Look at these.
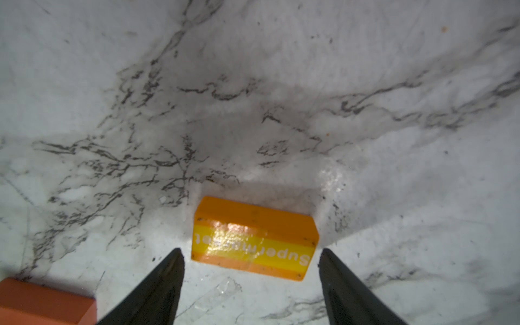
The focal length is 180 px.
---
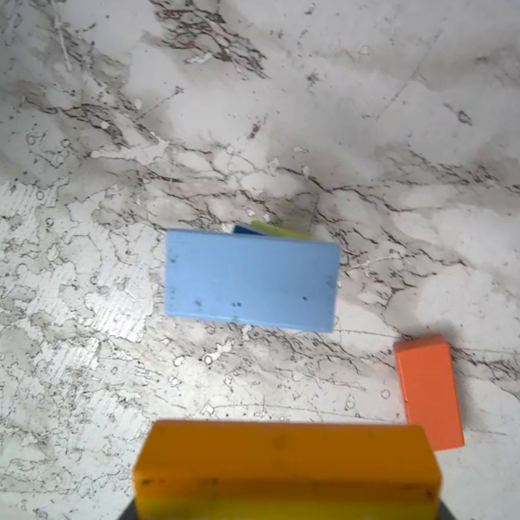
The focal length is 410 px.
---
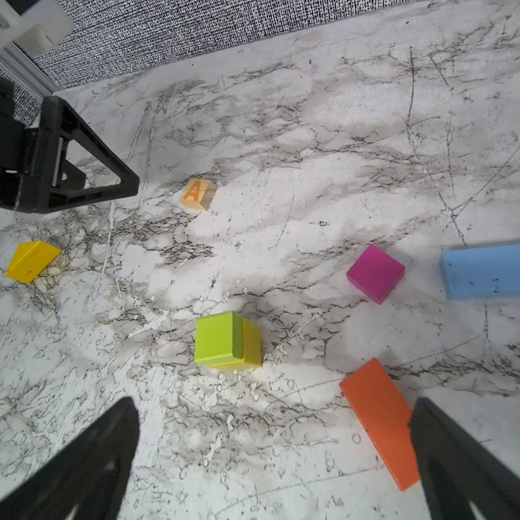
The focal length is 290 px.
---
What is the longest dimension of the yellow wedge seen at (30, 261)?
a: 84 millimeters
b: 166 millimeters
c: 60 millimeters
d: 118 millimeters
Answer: c: 60 millimeters
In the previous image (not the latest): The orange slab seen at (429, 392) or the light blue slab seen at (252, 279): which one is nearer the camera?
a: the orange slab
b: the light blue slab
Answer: b: the light blue slab
